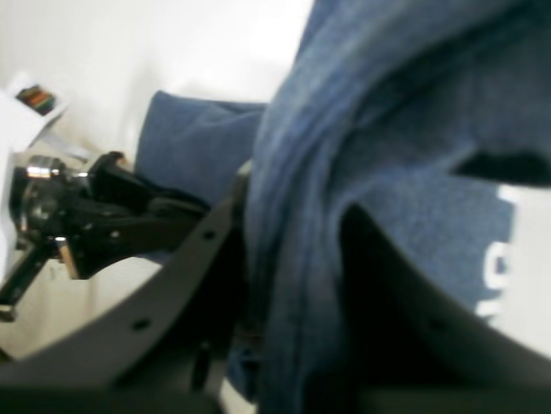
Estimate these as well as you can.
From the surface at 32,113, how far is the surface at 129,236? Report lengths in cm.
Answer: approx. 8.4 cm
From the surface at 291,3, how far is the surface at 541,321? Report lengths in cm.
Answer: approx. 26.2 cm
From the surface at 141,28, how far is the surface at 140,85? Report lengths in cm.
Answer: approx. 5.8 cm
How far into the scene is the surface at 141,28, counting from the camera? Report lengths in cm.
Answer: approx. 32.1 cm
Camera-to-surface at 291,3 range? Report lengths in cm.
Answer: approx. 25.5 cm
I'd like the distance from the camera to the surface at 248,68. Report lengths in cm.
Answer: approx. 26.5 cm
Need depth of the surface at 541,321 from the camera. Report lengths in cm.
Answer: approx. 16.9 cm
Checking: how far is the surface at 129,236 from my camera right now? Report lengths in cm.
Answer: approx. 20.5 cm
